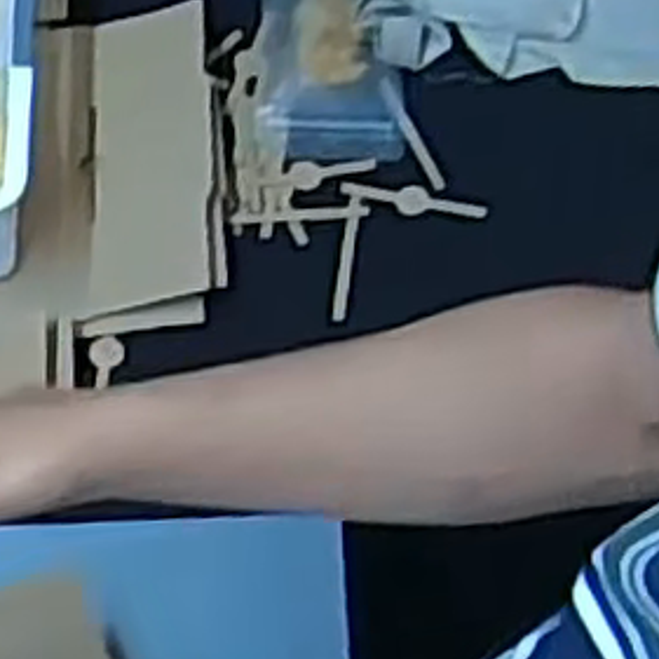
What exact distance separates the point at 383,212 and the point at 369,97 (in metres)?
0.078

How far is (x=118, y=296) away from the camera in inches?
34.22

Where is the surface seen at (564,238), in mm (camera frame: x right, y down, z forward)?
(134, -52, 910)

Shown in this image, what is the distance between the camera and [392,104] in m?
0.945

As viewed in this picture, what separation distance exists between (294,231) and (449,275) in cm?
9.3

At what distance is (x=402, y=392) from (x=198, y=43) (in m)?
0.466

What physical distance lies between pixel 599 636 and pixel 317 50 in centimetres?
55.8

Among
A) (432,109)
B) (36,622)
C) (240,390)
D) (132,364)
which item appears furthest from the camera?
(432,109)

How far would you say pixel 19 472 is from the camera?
0.486 meters

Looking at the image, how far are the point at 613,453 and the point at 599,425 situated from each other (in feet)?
0.043

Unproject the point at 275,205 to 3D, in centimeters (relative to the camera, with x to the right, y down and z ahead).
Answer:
(-3.2, -7.2, 91.5)

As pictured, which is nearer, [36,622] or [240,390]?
[240,390]

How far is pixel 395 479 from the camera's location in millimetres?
541

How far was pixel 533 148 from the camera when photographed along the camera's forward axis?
0.943 m

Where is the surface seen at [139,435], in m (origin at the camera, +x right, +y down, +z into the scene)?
(-0.062, 0.034, 0.503)

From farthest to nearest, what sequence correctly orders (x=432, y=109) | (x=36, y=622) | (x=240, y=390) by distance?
(x=432, y=109), (x=36, y=622), (x=240, y=390)

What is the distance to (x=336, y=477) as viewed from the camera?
53.5 cm

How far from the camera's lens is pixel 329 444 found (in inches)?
20.86

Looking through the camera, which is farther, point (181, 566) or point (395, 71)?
point (395, 71)

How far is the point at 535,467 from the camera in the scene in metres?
0.547

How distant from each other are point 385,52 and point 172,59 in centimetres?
12.9

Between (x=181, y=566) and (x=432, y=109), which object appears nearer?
(x=181, y=566)

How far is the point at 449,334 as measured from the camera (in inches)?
22.06
